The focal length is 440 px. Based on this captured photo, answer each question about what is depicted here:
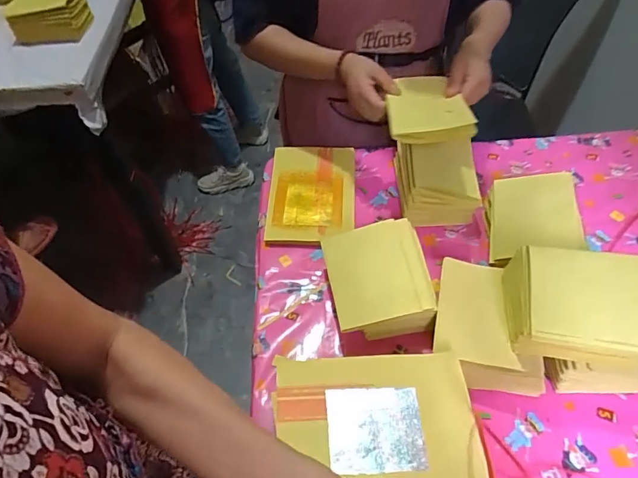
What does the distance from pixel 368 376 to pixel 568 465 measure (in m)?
0.28

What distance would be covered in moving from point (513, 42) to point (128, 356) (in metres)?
1.43

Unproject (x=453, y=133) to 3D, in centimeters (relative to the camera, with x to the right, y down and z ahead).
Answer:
(18.4, -14.5, 60.9)

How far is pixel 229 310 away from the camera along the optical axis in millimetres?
1592

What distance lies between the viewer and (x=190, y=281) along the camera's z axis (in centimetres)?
165.6

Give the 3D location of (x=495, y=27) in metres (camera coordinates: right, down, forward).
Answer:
(0.296, -0.355, 0.744)

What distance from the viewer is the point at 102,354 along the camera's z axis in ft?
1.06

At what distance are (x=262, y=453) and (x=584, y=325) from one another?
423 mm

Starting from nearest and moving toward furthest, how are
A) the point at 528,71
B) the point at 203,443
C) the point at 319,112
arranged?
the point at 203,443
the point at 319,112
the point at 528,71

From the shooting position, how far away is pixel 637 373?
564 millimetres

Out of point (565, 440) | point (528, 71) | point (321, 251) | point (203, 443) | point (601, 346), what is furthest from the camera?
point (528, 71)

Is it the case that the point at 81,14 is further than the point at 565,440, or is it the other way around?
the point at 81,14

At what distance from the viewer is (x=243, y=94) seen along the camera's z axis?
1.81 m

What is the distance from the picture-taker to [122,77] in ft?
5.35

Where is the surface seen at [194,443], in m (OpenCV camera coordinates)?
(-0.090, 0.146, 0.309)

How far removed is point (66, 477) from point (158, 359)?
13.3cm

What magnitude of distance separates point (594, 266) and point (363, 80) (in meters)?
0.43

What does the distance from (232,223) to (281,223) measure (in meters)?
0.97

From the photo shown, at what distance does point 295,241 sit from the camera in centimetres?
75.9

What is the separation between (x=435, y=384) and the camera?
52.9 cm

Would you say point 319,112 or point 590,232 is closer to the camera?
point 590,232

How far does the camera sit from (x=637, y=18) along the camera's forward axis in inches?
53.74

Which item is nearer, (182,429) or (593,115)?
(182,429)
